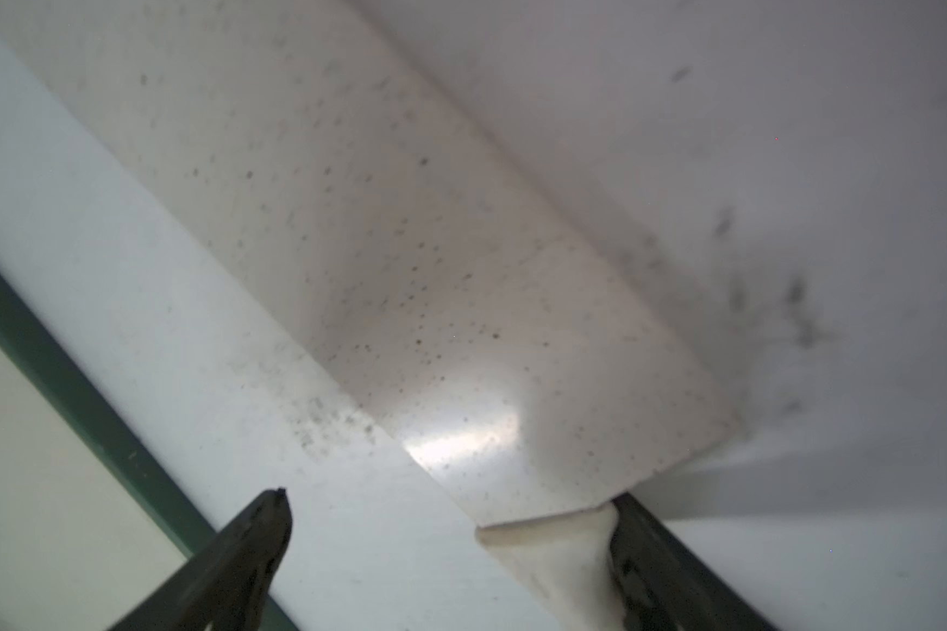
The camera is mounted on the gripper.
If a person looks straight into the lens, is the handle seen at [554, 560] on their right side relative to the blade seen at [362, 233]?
No.
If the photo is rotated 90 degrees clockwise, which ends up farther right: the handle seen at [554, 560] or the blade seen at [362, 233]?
The blade.
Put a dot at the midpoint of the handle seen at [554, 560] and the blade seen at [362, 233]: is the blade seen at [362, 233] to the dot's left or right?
Left.
